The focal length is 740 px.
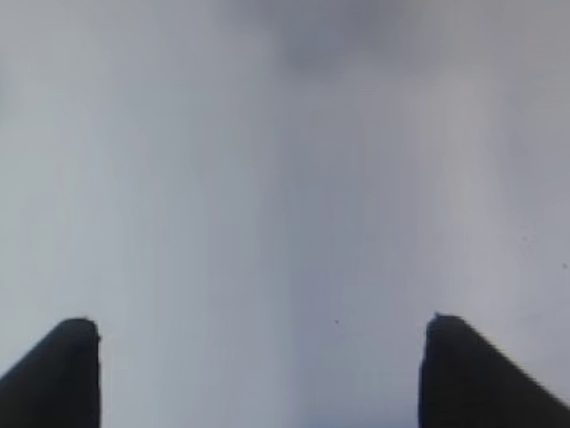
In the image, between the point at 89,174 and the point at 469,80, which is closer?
the point at 89,174

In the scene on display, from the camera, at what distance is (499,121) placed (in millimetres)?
306

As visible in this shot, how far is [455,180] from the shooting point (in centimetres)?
30.5

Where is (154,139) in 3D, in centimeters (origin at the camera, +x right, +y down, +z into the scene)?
(-5.0, -2.8, 28.2)

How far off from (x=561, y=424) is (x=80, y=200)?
221mm

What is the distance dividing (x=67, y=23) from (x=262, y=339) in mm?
143

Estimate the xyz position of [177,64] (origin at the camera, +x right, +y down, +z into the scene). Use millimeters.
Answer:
(-41, -57, 280)

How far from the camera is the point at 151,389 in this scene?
0.29 m

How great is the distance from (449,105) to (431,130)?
0.041ft

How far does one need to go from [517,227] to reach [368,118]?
7.7cm

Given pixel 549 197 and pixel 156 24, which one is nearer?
pixel 156 24

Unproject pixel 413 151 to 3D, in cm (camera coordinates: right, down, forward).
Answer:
(5.1, -2.5, 30.1)

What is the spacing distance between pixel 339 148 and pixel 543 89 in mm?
88

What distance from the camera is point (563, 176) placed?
12.34 inches

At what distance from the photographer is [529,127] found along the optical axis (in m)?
0.31

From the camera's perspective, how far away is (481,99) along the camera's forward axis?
30.3 cm

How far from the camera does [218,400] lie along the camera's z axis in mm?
297

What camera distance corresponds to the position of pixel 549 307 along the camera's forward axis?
0.32m

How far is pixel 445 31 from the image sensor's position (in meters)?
0.30

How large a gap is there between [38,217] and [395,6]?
160 millimetres
